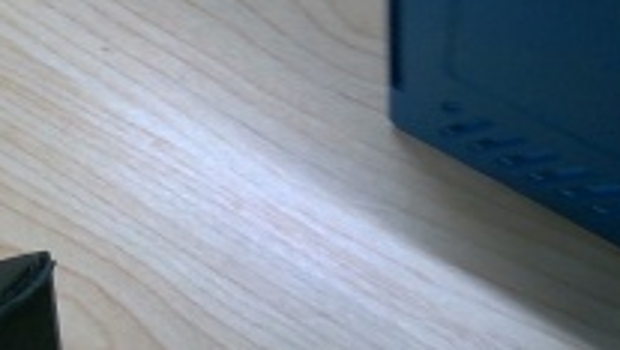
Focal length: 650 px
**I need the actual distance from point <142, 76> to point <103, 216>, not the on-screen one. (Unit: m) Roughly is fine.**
0.04 m

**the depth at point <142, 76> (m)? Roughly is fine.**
0.16 m

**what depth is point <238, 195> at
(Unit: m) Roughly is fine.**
0.14 m

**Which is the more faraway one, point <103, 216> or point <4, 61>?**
point <4, 61>

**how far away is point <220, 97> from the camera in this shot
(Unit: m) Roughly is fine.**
0.16 m

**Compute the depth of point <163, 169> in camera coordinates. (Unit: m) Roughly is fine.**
0.15 m

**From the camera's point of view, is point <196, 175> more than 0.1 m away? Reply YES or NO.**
YES

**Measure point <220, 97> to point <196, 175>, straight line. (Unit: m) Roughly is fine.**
0.02 m

